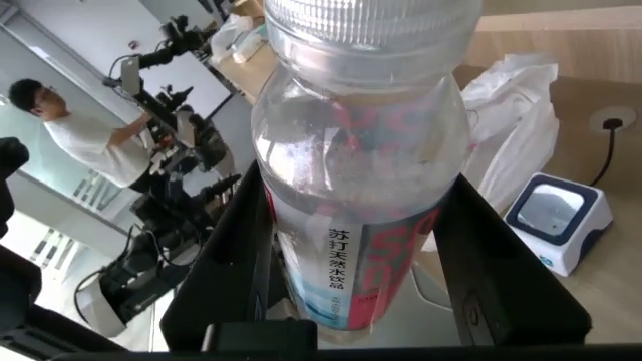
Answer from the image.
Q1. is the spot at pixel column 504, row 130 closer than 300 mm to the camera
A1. no

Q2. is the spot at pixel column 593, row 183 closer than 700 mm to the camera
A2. yes

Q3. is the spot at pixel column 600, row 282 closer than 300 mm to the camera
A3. no

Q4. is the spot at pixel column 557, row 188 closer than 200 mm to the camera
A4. no

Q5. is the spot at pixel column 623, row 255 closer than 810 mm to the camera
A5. yes

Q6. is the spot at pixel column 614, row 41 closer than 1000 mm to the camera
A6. yes

